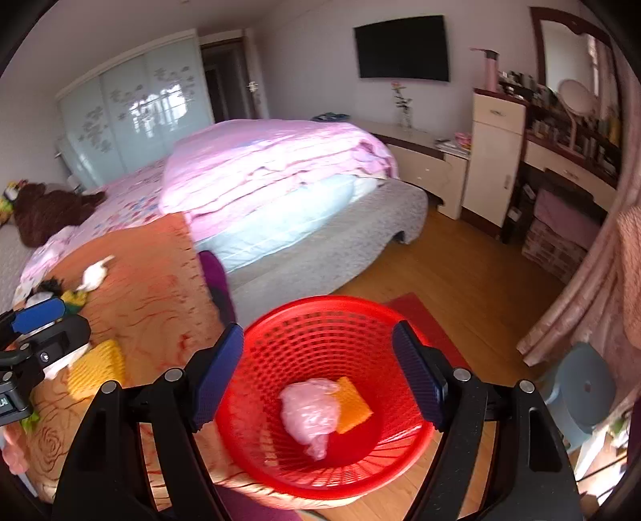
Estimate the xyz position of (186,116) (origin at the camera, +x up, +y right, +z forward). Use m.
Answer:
(2.102, -1.874, 2.684)

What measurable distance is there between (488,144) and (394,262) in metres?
0.79

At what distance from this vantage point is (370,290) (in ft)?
3.25

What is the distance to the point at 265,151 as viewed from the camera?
2.390 feet

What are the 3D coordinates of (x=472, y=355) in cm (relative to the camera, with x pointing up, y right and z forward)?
(-31.6, 53.5, 69.2)

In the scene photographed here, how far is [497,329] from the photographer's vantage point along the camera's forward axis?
73.9cm

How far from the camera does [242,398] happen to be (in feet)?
0.73

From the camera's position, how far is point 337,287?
38.99 inches

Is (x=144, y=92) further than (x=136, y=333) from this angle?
Yes

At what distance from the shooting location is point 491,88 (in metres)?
0.73

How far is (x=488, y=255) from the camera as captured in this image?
3.438 feet

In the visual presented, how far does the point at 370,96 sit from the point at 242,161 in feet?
5.87

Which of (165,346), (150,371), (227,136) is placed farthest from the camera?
(227,136)

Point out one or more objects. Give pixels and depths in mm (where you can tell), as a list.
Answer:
- orange foam net (353, 405)
- pink plastic bag (310, 410): 273 mm
- red mat (421, 316): 444 mm
- grey stool (585, 388)
- red mesh basket (280, 344)
- dresser (568, 168)

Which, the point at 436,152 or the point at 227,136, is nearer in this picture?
the point at 227,136

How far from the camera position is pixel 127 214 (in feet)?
2.75

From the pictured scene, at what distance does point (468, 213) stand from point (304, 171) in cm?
103.0

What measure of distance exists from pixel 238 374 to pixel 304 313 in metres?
0.10
